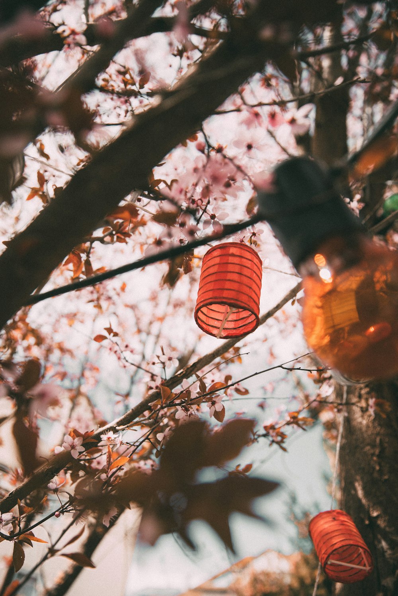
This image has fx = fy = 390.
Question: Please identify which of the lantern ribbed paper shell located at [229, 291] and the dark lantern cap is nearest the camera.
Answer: The dark lantern cap.

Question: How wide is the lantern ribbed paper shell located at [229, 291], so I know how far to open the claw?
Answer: Approx. 6.9 cm.

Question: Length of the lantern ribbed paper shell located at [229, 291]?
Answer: Approx. 11.0 cm.

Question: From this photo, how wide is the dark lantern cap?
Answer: Approx. 4.2 cm.

